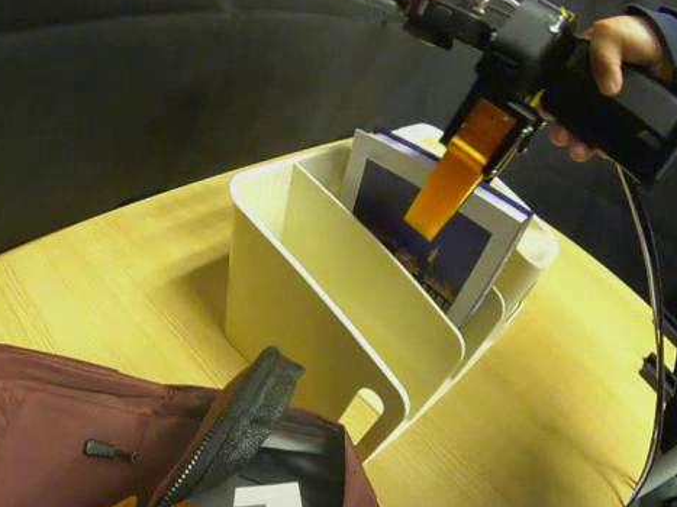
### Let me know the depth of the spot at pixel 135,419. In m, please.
Approx. 0.282 m.

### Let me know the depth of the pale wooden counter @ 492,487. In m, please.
Approx. 0.412 m.

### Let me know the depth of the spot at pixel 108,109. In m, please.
Approx. 0.428 m.

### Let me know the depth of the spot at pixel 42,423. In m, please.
Approx. 0.248 m.

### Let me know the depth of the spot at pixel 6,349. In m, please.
Approx. 0.274 m.

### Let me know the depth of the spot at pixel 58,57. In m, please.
Approx. 0.334 m.

